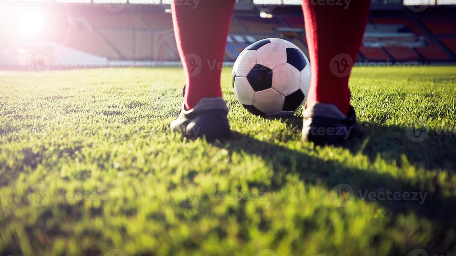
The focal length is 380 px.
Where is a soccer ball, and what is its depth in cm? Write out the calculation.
Position in the image: (272, 77)
Edges: (240, 102), (302, 52)
Size in pixels = √((302 − 240)² + (102 − 52)²) = 80 px
Physical size ≈ 20.1 cm
Distance from the camera = focal length × physical size / size in pixels = 380 × 20.1 / 80 = 95.5 cm
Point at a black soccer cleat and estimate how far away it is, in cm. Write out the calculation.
Position in the image: (328, 124)
Edges: (302, 122), (360, 128)
Size in pixels = √((360 − 302)² + (128 − 122)²) = 58 px
Physical size ≈ 12.6 cm
Distance from the camera = focal length × physical size / size in pixels = 380 × 12.6 / 58 = 82.6 cm
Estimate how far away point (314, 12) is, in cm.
82.3
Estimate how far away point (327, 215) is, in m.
0.698
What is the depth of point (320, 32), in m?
0.823
